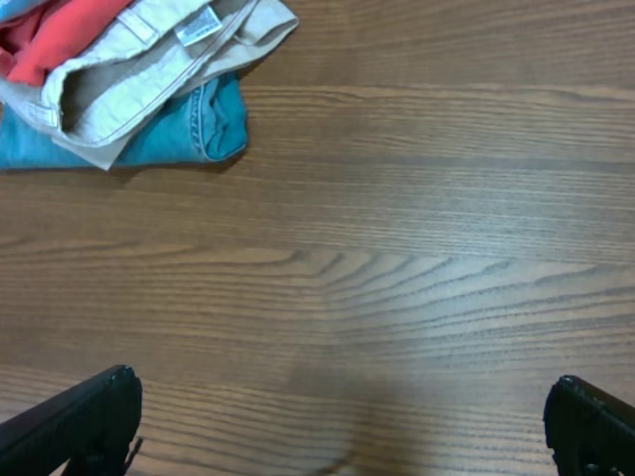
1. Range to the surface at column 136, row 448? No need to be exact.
14 inches
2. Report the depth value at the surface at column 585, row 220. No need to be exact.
14 inches
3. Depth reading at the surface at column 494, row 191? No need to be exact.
14 inches
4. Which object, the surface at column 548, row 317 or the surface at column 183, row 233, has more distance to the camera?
The surface at column 183, row 233
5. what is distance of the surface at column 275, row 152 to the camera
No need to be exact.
16 inches
